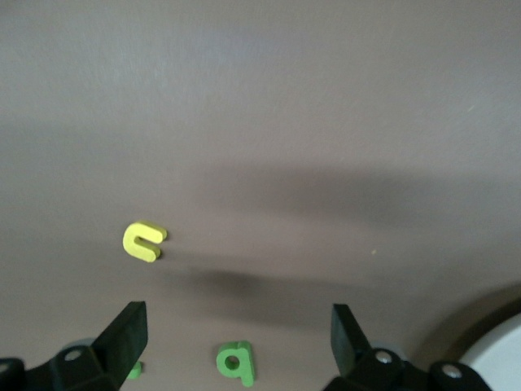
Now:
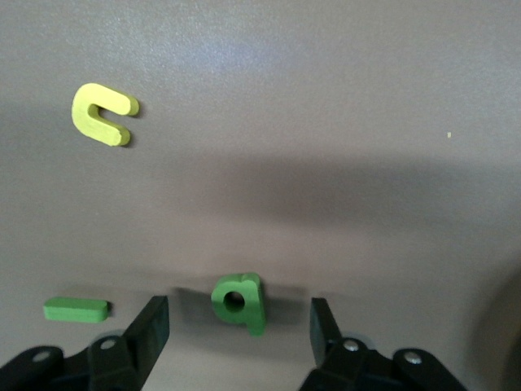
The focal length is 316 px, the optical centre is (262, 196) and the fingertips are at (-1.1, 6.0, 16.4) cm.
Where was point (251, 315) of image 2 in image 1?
[245, 372]
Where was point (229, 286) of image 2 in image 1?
[228, 352]
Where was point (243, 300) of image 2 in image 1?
[238, 361]
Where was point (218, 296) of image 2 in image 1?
[221, 359]
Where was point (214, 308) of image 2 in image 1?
[218, 367]
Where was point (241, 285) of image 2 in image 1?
[237, 351]
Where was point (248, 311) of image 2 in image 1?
[242, 369]
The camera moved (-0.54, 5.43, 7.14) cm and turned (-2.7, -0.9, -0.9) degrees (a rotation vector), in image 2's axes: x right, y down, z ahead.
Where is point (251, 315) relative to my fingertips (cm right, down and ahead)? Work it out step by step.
Same point in image 1: (245, 372)
Lens distortion: small
Without the rotation = (245, 372) rotated by (2.7, 0.9, 0.9) degrees = (248, 353)
Disparity in y = 353 - 315 = 38 px
Pixels from centre = 353 - 196 = 157 px
Depth = (focal length · move down - pixels from centre · move ahead) / disparity = (316 · 5.43 - 157 · 7.14) / 38 = (1715.88 - 1120.98) / 38 = 594.9 / 38 = 15.7 cm
Right of the camera = (x - centre x) · depth / focal length = (251 - 262) · 15.7 / 316 = -0.5 cm
Down from the camera = (y - centre y) · depth / focal length = (315 - 196) · 15.7 / 316 = 5.9 cm
Offset = (right, down, depth) - fingertips = (-0.5, 5.9, 15.7) - (-1.1, 6.0, 16.4) = (0.6, -0.1, -0.7) cm
Would closing now pinch that exact spot? yes
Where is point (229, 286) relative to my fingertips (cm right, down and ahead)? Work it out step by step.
Same point in image 1: (228, 352)
Lens distortion: small
Without the rotation = (228, 352) rotated by (2.7, 0.9, 0.9) degrees = (231, 333)
Disparity in y = 333 - 286 = 47 px
Pixels from centre = 333 - 196 = 137 px
Depth = (focal length · move down - pixels from centre · move ahead) / disparity = (316 · 5.43 - 137 · 7.14) / 47 = (1715.88 - 978.18) / 47 = 737.7 / 47 = 15.7 cm
Right of the camera = (x - centre x) · depth / focal length = (229 - 262) · 15.7 / 316 = -1.6 cm
Down from the camera = (y - centre y) · depth / focal length = (286 - 196) · 15.7 / 316 = 4.5 cm
Offset = (right, down, depth) - fingertips = (-1.6, 4.5, 15.7) - (-1.1, 6.0, 16.4) = (-0.5, -1.5, -0.7) cm
Would closing now pinch that exact spot? maybe
